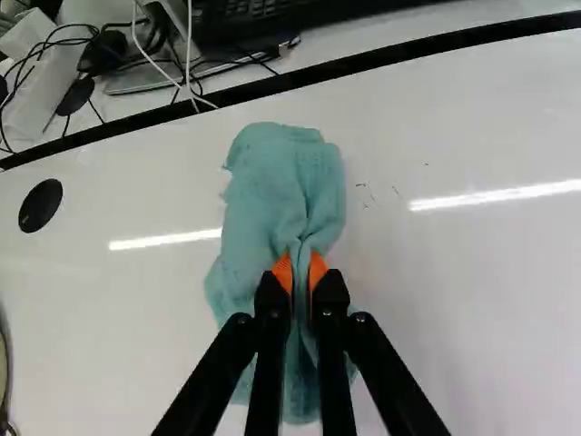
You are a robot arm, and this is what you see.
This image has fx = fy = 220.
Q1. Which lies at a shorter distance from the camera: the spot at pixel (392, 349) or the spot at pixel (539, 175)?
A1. The spot at pixel (392, 349)

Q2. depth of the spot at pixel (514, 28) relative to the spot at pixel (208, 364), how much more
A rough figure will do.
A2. About 0.16 metres

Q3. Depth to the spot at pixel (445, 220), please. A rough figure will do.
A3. About 0.21 metres

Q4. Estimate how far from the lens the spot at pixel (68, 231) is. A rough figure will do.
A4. About 0.29 metres

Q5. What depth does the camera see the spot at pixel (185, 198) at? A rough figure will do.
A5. About 0.27 metres

